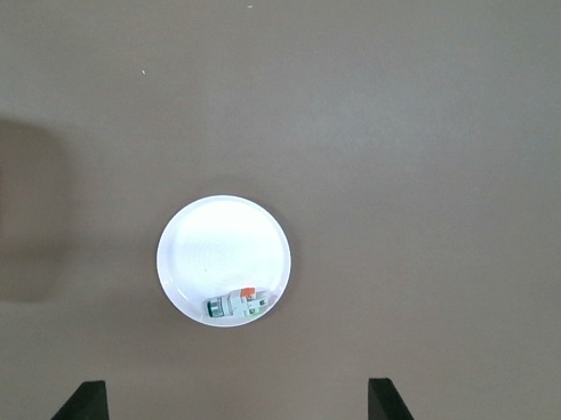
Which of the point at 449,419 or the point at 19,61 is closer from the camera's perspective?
the point at 19,61

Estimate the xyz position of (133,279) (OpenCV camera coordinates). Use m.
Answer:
(-0.210, 0.099, 0.620)

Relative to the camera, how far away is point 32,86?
0.597m

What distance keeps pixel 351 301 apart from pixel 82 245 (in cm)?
38.9

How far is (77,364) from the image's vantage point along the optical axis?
62.8 centimetres

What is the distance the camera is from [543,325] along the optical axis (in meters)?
0.637

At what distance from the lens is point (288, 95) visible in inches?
23.82

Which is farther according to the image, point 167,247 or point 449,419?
point 449,419

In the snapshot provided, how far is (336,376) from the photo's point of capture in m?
0.637

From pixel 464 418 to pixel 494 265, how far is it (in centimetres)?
23.2

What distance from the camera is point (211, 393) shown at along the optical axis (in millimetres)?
635

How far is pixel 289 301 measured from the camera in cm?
62.7

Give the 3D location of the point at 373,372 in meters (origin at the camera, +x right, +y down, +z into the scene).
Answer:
(0.134, 0.237, 0.638)

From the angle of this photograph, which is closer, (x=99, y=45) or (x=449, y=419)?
(x=99, y=45)

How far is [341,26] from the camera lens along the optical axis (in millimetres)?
600

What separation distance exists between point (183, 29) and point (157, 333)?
42.5 cm

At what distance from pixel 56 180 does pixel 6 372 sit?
0.972 feet

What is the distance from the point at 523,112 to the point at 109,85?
1.856 ft

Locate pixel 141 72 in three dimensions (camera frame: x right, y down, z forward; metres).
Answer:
(-0.189, -0.186, 0.599)

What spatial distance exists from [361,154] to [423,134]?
0.290 feet

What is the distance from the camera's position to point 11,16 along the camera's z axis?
58.9cm
